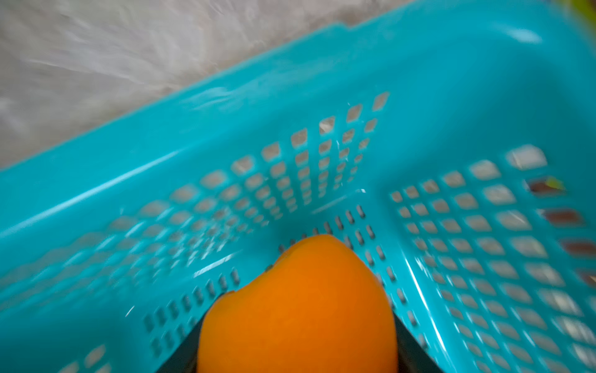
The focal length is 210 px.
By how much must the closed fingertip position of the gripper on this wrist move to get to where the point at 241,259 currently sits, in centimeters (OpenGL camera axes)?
(-4.0, 0.3, -5.2)

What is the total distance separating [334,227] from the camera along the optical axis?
0.497 ft

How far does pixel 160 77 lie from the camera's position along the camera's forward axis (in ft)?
0.558

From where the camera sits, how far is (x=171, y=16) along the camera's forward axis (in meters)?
0.179

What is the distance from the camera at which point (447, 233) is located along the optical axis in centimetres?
11.7

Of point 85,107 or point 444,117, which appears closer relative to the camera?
point 444,117

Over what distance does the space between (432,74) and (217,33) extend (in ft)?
0.589

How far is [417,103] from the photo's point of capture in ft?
0.251

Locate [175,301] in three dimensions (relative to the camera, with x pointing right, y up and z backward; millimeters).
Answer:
(-83, -73, -142)

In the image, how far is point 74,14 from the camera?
17.7 cm

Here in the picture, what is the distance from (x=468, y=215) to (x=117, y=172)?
0.457 feet

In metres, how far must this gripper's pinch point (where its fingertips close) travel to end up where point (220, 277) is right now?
0.074

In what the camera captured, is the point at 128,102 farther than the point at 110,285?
Yes

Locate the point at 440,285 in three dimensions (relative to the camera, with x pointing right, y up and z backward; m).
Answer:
(0.096, -0.062, -0.139)

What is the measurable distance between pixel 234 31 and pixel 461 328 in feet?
0.880

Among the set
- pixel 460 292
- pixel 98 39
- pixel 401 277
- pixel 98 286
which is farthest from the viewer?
pixel 98 39

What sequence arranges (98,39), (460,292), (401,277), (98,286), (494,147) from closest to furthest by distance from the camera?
(494,147) → (98,286) → (460,292) → (401,277) → (98,39)

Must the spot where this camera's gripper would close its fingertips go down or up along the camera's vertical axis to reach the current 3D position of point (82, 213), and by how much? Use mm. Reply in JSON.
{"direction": "up", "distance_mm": 44}

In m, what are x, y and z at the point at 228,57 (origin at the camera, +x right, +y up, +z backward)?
(-0.057, 0.100, -0.174)

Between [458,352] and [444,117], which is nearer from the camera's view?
[444,117]

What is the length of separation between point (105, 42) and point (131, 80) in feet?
0.134

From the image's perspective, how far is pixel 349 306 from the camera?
0.065 m

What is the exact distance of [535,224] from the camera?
7.8 centimetres

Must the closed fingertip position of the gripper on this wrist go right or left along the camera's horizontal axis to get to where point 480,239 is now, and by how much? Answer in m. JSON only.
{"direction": "right", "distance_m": 0.089}

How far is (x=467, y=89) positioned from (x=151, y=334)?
0.207 m

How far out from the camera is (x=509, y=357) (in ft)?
0.374
